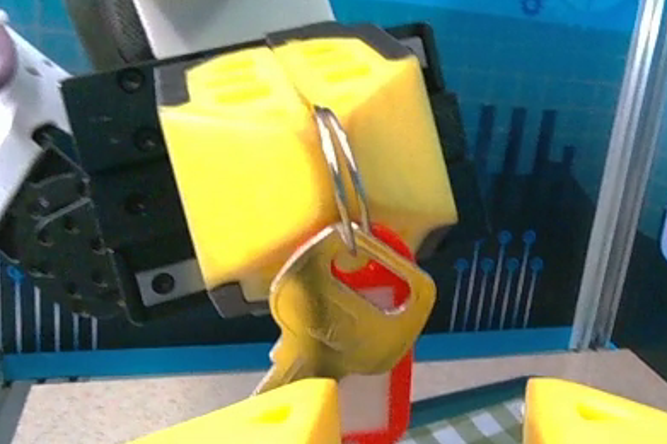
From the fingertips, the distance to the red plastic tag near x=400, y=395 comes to 52 millimeters.
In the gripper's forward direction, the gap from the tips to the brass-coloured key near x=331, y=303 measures 26 millimeters.
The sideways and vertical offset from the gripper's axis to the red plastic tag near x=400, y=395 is 6 millimeters to the left and 35 millimeters down.
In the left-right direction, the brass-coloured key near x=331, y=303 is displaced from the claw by 17 millimeters to the left.
